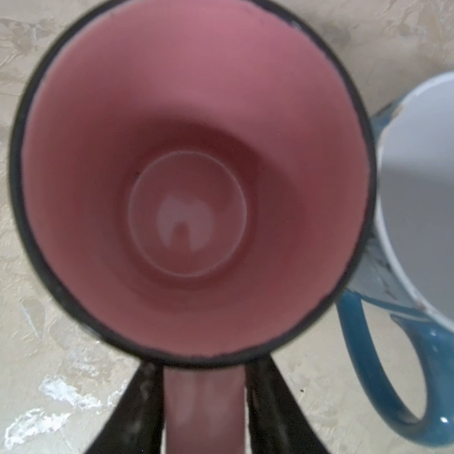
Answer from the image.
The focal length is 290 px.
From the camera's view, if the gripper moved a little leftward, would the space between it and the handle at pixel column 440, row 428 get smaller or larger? larger
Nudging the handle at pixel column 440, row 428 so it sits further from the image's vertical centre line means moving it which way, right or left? right
